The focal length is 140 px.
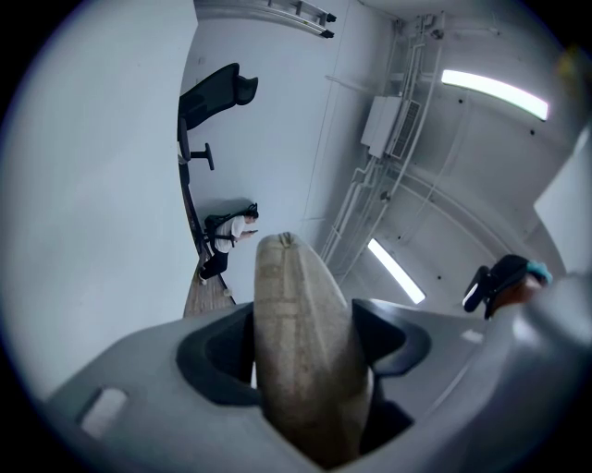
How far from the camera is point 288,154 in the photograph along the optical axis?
1.890m

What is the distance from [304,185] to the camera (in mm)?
2330

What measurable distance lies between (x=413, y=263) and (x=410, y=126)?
2.225 meters

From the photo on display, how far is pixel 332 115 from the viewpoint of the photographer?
1.695 m

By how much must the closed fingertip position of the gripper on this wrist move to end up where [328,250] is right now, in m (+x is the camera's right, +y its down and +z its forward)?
(0.588, 0.337, 3.059)

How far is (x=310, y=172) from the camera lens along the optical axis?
86.96 inches

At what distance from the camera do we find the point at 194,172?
1.513 meters

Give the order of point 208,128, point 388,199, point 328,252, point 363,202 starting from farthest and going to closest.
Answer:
point 328,252 → point 363,202 → point 388,199 → point 208,128

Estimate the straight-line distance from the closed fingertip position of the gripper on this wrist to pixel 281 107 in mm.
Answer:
2155

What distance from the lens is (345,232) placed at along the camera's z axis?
10.028 ft

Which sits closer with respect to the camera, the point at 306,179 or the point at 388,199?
the point at 388,199

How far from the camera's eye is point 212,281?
2451 millimetres

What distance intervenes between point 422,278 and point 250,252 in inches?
132.30

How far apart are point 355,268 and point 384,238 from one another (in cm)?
135.6

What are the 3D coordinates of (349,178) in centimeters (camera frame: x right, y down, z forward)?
(91.2, -109.5, 258.1)

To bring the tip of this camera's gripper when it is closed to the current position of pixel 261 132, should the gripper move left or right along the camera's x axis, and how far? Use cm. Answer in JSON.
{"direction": "left", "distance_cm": 55.5}

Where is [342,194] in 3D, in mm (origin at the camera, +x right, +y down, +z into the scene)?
(824, -824, 2784)

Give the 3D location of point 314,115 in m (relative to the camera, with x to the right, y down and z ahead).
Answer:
(0.155, -1.675, 1.623)

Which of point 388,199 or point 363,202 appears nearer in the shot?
point 388,199

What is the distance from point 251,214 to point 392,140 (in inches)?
90.30

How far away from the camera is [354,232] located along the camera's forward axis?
9.760ft

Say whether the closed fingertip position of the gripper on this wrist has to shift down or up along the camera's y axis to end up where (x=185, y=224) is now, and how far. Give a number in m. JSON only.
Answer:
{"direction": "up", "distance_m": 0.080}

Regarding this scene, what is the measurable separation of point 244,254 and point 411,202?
3.322 metres

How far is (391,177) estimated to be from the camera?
2092 mm

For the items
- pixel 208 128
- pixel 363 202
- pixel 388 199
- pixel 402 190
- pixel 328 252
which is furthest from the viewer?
pixel 328 252

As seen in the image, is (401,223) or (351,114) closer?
(351,114)

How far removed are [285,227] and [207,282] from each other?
1821mm
